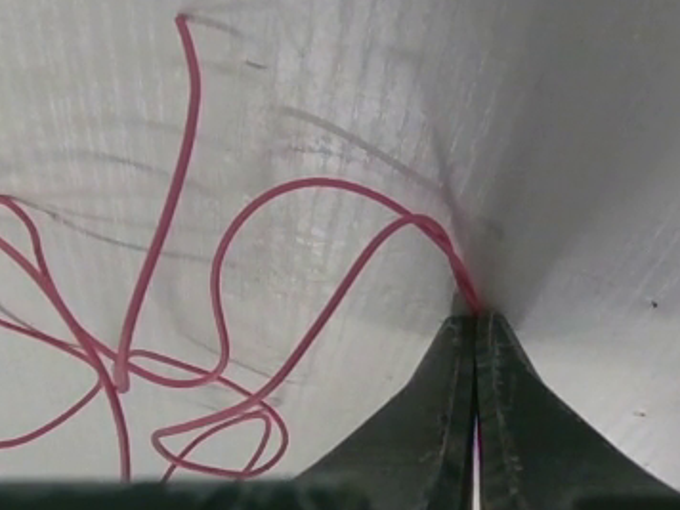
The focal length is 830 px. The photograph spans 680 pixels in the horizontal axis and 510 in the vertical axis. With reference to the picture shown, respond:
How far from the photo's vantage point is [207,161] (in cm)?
13.0

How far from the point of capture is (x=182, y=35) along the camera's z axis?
0.365ft

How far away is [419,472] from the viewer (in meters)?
0.077

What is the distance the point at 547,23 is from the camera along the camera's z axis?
0.096 meters

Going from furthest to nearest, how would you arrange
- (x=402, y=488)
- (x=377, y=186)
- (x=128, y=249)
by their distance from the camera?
(x=128, y=249)
(x=377, y=186)
(x=402, y=488)

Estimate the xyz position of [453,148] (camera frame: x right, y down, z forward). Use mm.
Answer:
(16, -15, 116)

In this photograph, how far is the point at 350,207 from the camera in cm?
13.1

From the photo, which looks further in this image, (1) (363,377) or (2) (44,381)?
(2) (44,381)

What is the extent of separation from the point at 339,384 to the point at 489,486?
10.3 centimetres

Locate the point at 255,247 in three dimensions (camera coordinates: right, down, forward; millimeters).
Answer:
(-14, -2, 144)

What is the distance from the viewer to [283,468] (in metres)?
0.212

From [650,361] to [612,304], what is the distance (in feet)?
0.062

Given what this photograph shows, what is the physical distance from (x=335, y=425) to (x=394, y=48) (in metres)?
0.107

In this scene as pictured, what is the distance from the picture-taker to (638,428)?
164 millimetres

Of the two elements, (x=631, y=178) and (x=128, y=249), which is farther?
(x=128, y=249)

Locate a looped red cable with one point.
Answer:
(121,377)

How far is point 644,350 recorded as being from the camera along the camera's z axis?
0.468ft

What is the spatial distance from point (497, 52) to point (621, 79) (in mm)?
16
